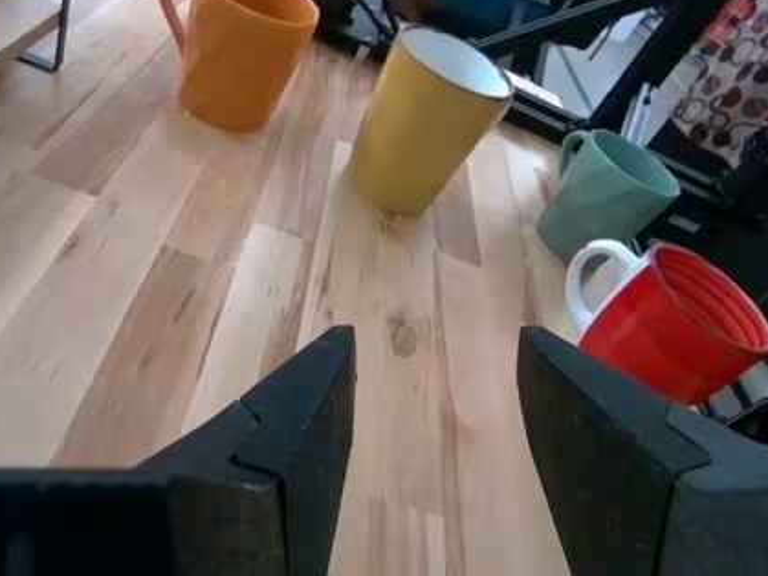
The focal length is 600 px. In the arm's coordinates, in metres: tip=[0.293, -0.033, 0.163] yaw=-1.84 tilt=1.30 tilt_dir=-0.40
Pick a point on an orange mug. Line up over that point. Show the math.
Orange mug: at (246, 32)
Spot straight below the gripper: below the image
Gap right in the image: about -0.080 m
Gap up in the image: about 0.328 m
Image right, in the arm's axes = (cos(yaw), sin(yaw)) = (cos(-1.84), sin(-1.84)) = (-0.266, -0.964)
Image up, in the arm's axes = (-sin(yaw), cos(yaw)) = (0.964, -0.266)
Move = gap right * image right + gap up * image up = -0.080 * (-0.266, -0.964) + 0.328 * (0.964, -0.266) = (0.337, -0.010) m
Target = tip + move = (0.293, -0.033) + (0.337, -0.010) = (0.630, -0.043) m
Length of the move = sqrt(0.337^2 + (-0.010)^2) = 0.337 m
Lined up before the move (within 0.02 m)? 0.337 >= 0.02, so no
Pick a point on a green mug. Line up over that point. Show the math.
Green mug: at (616, 184)
Spot straight below the gripper: below the image
Gap right in the image: about 0.225 m
Gap up in the image: about 0.338 m
Image right, in the arm's axes = (cos(yaw), sin(yaw)) = (cos(-1.84), sin(-1.84)) = (-0.266, -0.964)
Image up, in the arm's axes = (-sin(yaw), cos(yaw)) = (0.964, -0.266)
Move = gap right * image right + gap up * image up = 0.225 * (-0.266, -0.964) + 0.338 * (0.964, -0.266) = (0.266, -0.307) m
Target = tip + move = (0.293, -0.033) + (0.266, -0.307) = (0.559, -0.340) m
Length of the move = sqrt(0.266^2 + (-0.307)^2) = 0.406 m
Lined up before the move (within 0.02 m)? 0.406 >= 0.02, so no
